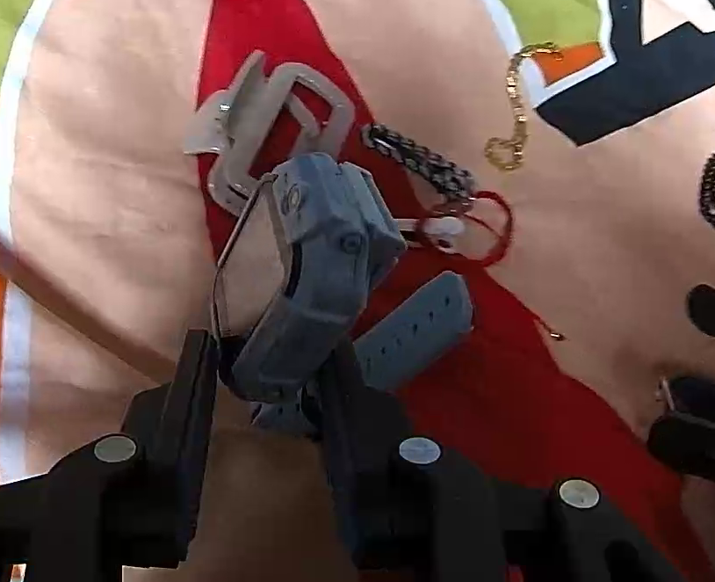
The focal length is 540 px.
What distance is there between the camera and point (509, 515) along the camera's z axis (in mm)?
77

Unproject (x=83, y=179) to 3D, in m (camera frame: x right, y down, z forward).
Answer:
(-0.101, -0.039, 0.177)

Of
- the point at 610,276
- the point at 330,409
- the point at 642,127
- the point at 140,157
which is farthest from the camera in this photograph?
the point at 642,127

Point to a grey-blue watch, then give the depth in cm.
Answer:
(316, 266), 9.5 cm

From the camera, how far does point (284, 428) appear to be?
0.435 ft

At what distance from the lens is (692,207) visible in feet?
0.93

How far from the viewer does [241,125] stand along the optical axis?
0.614ft

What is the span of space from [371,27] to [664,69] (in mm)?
208

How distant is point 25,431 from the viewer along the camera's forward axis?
0.364 ft

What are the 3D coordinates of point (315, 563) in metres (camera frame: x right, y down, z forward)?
(-0.008, 0.070, 0.126)

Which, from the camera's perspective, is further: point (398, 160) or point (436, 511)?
point (398, 160)

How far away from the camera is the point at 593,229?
9.76 inches

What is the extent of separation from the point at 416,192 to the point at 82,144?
0.474ft

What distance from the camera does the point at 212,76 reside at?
0.21 metres

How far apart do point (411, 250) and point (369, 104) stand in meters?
0.07

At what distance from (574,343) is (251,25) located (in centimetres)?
19.4

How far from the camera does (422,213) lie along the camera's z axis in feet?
0.78

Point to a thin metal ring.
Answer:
[229,247]
